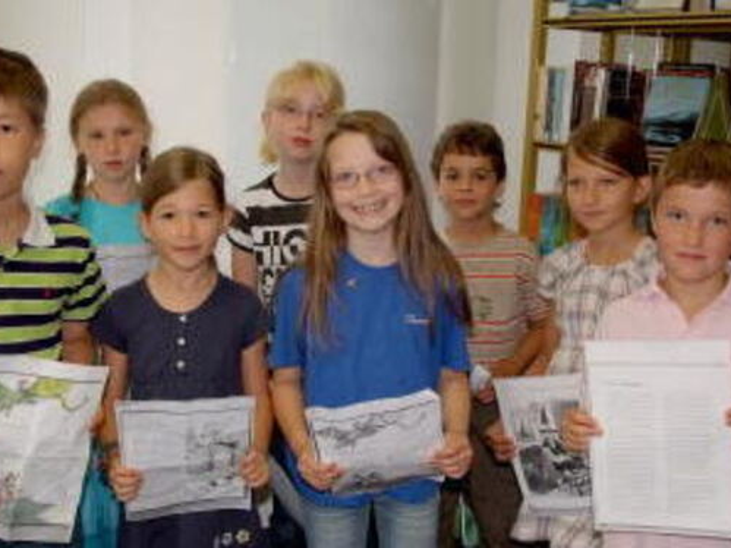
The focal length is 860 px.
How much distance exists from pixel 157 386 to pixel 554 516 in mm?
1093

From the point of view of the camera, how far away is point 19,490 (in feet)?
5.72

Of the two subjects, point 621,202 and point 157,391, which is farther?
point 621,202

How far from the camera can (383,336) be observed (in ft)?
6.58

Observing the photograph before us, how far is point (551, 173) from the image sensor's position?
195 inches

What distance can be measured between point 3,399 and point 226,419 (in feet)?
1.51

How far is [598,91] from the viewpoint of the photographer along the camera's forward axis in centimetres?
398

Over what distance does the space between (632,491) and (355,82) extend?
342 cm

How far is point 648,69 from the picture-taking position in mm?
3975

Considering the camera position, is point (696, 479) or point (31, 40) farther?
point (31, 40)

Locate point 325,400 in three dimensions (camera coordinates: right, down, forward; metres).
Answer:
(-0.09, 0.30, 2.01)

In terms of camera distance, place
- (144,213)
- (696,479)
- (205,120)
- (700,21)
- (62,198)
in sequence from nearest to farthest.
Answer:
(696,479) → (144,213) → (62,198) → (700,21) → (205,120)

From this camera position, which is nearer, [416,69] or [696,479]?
[696,479]

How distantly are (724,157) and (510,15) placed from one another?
3480 mm

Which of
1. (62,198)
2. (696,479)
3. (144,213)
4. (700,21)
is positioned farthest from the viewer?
(700,21)

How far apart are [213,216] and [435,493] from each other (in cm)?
88

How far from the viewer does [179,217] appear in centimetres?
207

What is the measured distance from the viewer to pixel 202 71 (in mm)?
4684

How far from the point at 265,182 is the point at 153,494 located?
112cm

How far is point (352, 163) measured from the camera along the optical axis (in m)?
2.02

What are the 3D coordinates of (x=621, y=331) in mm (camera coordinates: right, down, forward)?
(601, 136, 2027)

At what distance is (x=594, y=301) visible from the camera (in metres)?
2.35

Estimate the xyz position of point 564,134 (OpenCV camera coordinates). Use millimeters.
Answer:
(959, -674, 4156)
